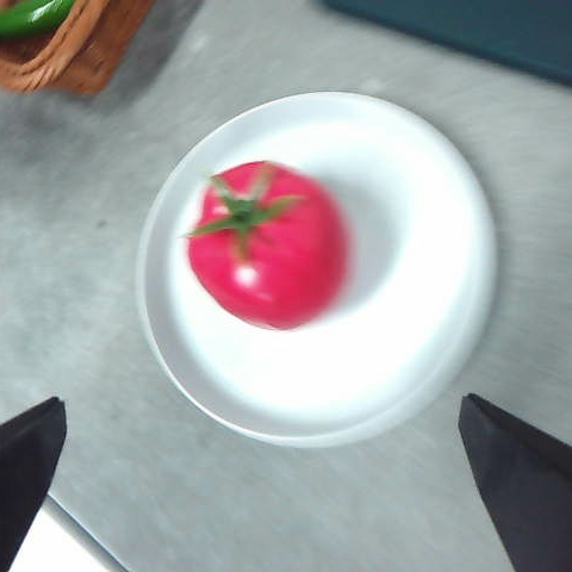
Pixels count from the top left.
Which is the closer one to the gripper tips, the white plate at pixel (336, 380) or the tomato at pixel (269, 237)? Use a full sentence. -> Between the white plate at pixel (336, 380) and the tomato at pixel (269, 237), my fingertips are closest to the tomato.
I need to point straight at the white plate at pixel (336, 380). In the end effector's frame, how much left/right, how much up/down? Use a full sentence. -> To line the gripper up with the white plate at pixel (336, 380) in its own frame, it should move 3.6 cm right and 7.0 cm down.
